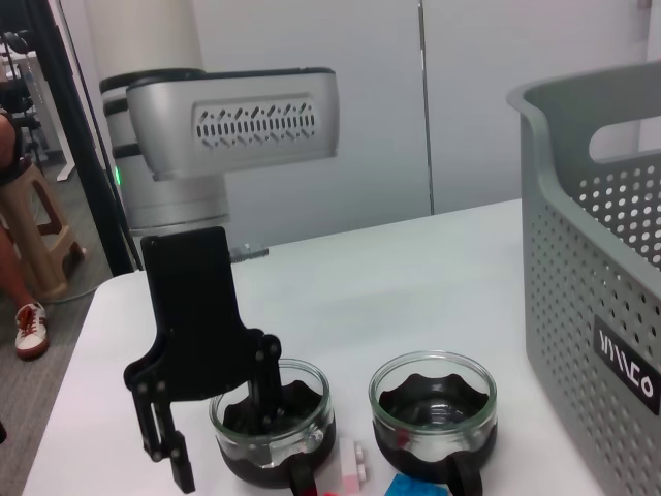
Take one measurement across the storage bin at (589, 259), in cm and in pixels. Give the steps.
True size ~ 23.5 cm
Opposite edges: (584, 73), (584, 460)
Size in pixels = 460 - 73 = 387 px
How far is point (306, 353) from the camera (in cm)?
50.3
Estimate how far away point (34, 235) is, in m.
2.229
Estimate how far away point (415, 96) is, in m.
0.720
